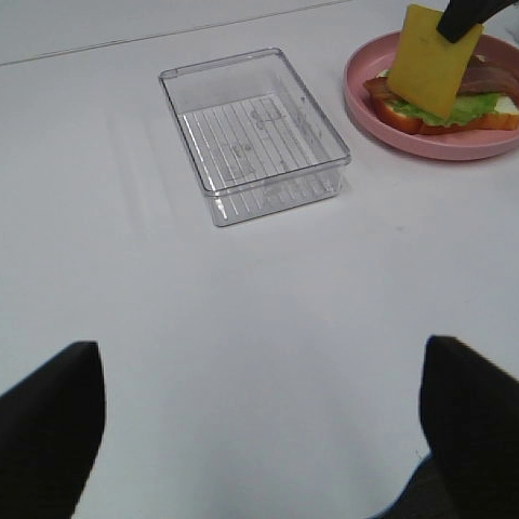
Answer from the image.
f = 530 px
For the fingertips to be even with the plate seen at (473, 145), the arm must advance 39.1 cm.
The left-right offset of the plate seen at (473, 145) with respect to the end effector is 20.2 cm right.
